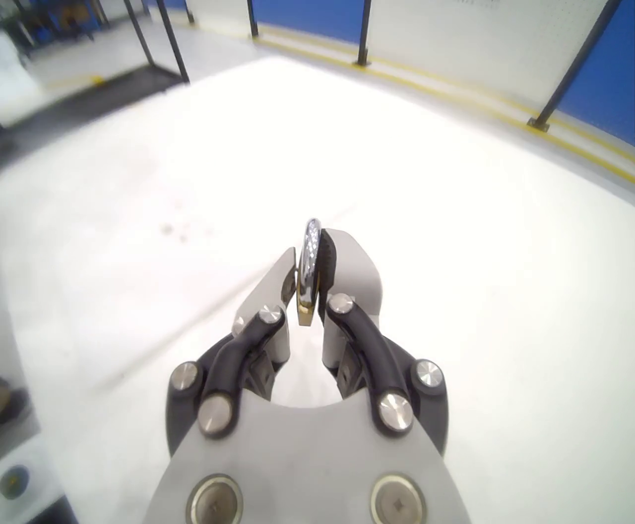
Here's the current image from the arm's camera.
[request] Please report the distance between the lens and point <258, 20>. Use mm. Tell me briefly.
[reply] Its depth is about 2347 millimeters.
[request] point <505, 245> or point <329, 87> nearer to camera
Tell me briefly.
[reply] The nearer one is point <505, 245>.
[request] Depth-wise, how much farther is point <334, 93> than point <101, 384>? Use mm. Tell me briefly.
[reply] Point <334, 93> is farther by 254 millimeters.
[request] So which is further, point <223, 231> or point <158, 325>? Tell me briefly.
[reply] Looks like point <223, 231>.
